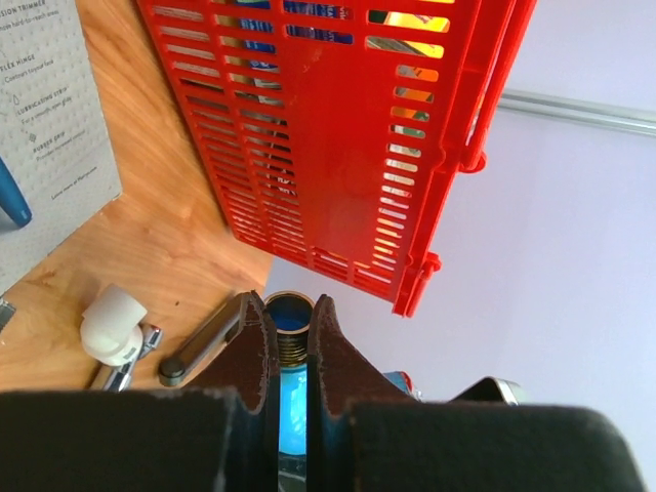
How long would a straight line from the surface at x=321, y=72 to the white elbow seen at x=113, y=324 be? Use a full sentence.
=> As the crow flies, the surface at x=321, y=72 to the white elbow seen at x=113, y=324 is 220 mm.
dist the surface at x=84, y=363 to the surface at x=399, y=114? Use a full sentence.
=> Taking depth into account, the surface at x=84, y=363 and the surface at x=399, y=114 are 299 mm apart.
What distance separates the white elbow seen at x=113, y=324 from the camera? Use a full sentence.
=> Measured from the camera, the white elbow seen at x=113, y=324 is 300 mm away.
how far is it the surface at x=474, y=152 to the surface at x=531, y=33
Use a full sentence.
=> The 3D distance between the surface at x=474, y=152 and the surface at x=531, y=33 comes to 590 mm.
